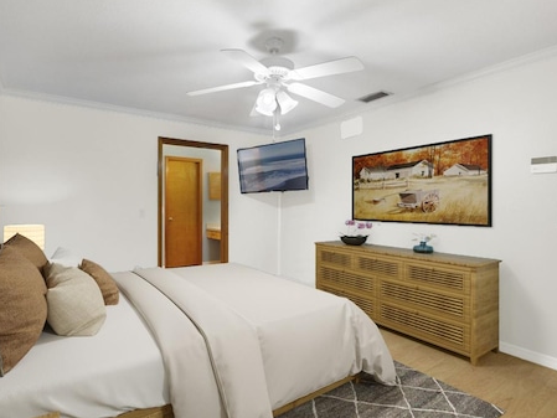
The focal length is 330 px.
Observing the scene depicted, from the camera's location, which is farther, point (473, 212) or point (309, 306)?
point (473, 212)

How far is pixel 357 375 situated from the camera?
7.78 feet

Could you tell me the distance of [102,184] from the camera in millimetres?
3758

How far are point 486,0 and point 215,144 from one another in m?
3.46

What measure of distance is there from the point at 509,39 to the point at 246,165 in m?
3.15

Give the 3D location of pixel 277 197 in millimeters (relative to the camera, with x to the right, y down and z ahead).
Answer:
(-41, -184, 5374)

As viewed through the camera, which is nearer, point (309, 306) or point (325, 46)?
point (309, 306)

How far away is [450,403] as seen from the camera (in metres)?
2.18

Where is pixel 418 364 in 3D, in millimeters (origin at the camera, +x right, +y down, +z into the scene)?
(1097, 1227, 2710)

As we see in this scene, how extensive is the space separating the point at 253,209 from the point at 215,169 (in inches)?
58.6

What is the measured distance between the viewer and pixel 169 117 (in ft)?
13.8

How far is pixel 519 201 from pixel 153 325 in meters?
2.99

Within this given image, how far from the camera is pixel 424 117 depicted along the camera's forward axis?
352cm

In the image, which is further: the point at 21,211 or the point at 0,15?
the point at 21,211

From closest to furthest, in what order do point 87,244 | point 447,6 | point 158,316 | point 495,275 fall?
point 158,316 < point 447,6 < point 495,275 < point 87,244

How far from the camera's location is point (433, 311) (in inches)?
116

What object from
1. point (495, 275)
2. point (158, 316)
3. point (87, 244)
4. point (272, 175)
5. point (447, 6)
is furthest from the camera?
point (272, 175)

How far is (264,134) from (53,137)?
288 cm

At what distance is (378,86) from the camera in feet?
11.1

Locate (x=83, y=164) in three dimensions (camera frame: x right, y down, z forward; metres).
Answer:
(-2.25, -0.52, 3.64)

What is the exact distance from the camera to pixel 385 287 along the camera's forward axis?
3.33m

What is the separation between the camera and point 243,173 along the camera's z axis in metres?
4.79

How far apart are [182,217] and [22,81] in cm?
327
